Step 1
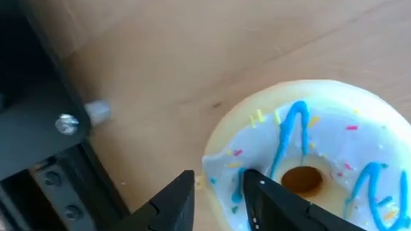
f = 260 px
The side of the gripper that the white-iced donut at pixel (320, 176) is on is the right.
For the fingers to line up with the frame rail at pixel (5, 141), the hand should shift 9.9 cm to the left.
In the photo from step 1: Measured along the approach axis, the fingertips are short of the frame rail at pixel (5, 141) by 1.8 cm.
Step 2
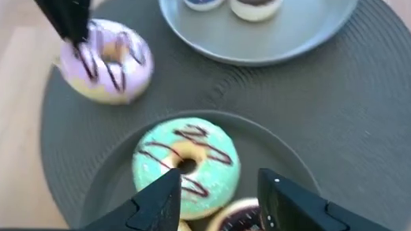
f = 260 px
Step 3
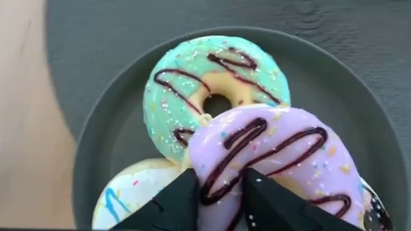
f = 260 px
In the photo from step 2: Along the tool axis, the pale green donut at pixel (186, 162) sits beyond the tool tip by 9.1 cm.
